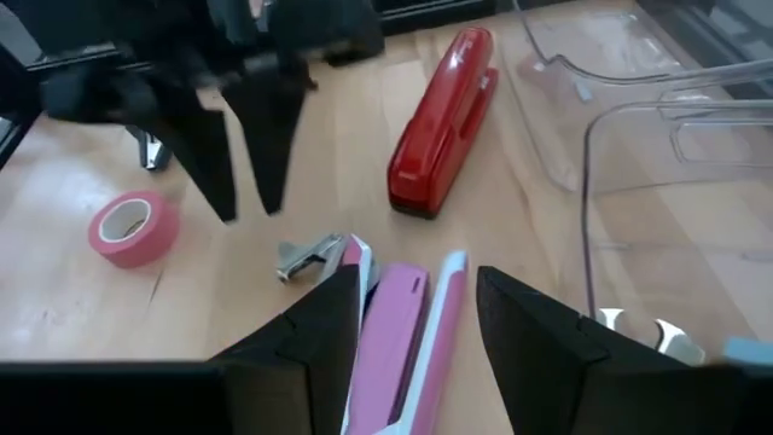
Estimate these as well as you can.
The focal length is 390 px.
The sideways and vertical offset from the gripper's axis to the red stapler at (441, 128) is 3.0 cm to the right and 1.6 cm up.
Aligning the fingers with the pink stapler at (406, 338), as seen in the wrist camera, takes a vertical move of 8.3 cm down.
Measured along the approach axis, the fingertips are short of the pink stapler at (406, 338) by 8.2 cm.
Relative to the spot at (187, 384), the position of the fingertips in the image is higher.
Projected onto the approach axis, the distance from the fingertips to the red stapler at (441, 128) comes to 18.9 cm.
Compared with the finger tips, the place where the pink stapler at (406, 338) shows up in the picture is lower.
